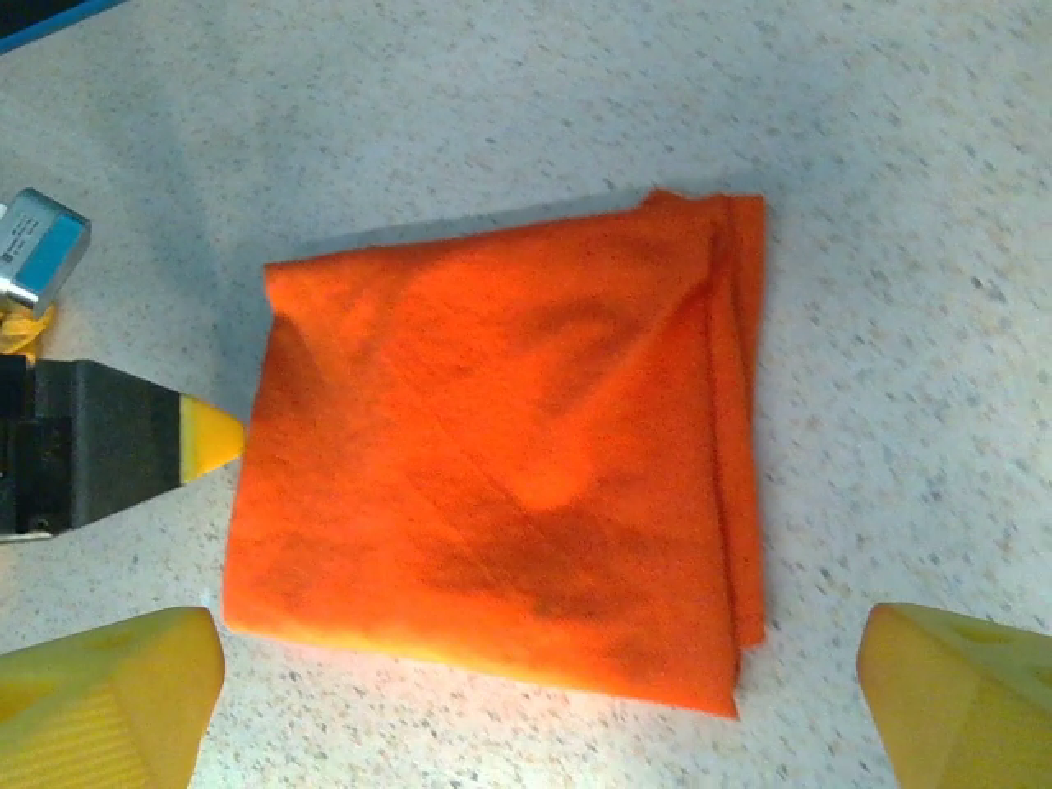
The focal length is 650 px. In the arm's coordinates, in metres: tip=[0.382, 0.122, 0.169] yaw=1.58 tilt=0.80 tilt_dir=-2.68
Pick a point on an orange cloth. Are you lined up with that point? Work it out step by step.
Orange cloth: pixel (498, 480)
Going straight down, the gripper lands at: (707, 592)
Offset right in the image ≈ -0.077 m
Offset up in the image ≈ 0.042 m
Image right, in the arm's axes = (cos(yaw), sin(yaw)) = (cos(1.58), sin(1.58)) = (-0.009, 1.000)
Image up, in the arm's axes = (-sin(yaw), cos(yaw)) = (-1.000, -0.009)
Move = offset right · image right + offset up · image up = -0.077 · (-0.009, 1.000) + 0.042 · (-1.000, -0.009) = (-0.041, -0.077) m
Target = tip + move = (0.382, 0.122) + (-0.041, -0.077) = (0.341, 0.045) m
Length of the move = √((-0.041)² + (-0.077)²) = 0.087 m
Lined up (within 0.02 m)? 0.087 ≥ 0.02, so no
